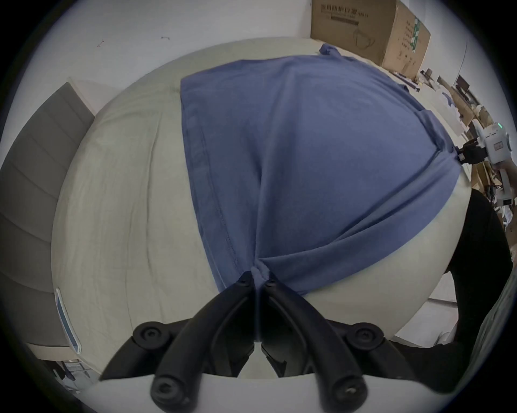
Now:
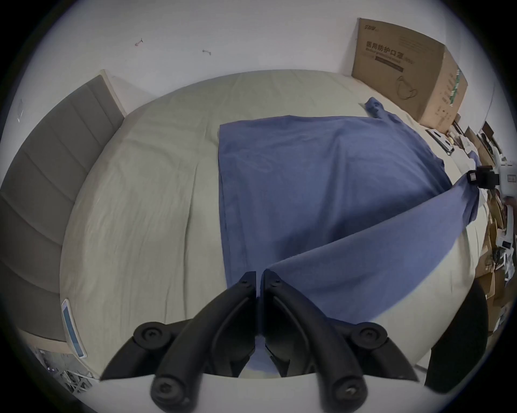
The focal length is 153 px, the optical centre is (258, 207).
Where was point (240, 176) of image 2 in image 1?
[201, 98]
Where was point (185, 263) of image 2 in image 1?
[150, 171]
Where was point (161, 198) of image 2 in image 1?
[131, 139]
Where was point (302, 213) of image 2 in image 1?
[260, 104]
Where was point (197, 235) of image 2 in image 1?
[162, 145]
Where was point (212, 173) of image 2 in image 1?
[176, 105]
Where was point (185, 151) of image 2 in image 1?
[152, 104]
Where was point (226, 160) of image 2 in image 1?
[188, 95]
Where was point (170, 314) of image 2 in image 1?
[134, 231]
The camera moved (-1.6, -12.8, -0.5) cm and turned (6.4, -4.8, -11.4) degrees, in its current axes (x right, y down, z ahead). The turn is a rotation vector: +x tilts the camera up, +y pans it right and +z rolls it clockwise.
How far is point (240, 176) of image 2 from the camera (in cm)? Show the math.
Match in image 1: (201, 98)
Lens distortion: too large to triangulate
Depth by eye ≈ 24.1 cm
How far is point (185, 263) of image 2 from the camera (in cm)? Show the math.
Match in image 1: (150, 171)
Lens distortion: too large to triangulate
Depth by eye ≈ 18.2 cm
